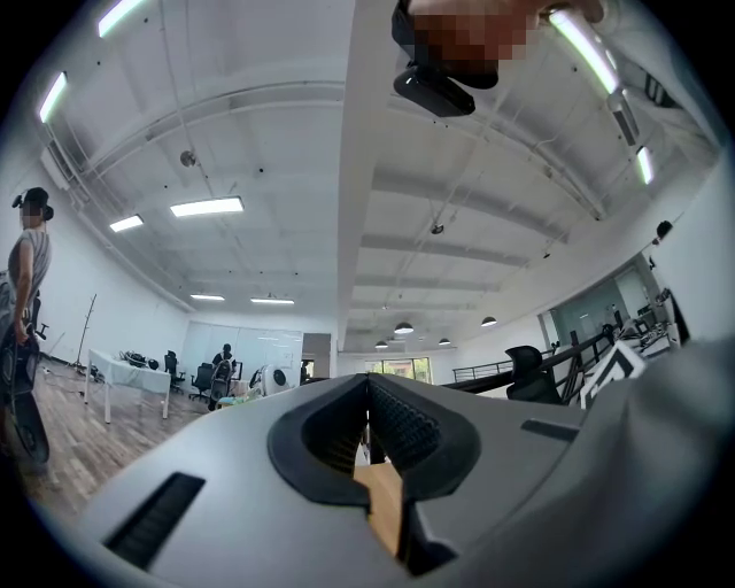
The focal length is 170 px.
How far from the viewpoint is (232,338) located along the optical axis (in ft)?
15.368

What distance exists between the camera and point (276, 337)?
5129 millimetres

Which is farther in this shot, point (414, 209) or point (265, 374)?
point (414, 209)

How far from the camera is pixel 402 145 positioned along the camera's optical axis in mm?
1932

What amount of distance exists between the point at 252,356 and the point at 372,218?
5234 millimetres

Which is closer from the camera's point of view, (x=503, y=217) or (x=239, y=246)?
(x=503, y=217)

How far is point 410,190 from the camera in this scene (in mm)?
2492

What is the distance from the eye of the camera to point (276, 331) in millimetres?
5211

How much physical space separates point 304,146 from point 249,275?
410.6cm

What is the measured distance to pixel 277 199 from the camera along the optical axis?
2.629 m

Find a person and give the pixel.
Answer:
[25, 270]

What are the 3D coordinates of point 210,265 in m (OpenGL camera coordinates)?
(-4.574, 0.765, -4.040)

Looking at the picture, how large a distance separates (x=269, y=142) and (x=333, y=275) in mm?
3507

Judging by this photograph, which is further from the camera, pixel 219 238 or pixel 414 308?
pixel 414 308

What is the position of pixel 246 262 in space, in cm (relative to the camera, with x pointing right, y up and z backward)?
(-326.0, 80.0, -410.7)

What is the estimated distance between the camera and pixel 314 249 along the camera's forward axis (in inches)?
153.53

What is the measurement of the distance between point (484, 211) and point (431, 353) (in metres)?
5.879

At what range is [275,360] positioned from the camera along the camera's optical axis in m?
4.815
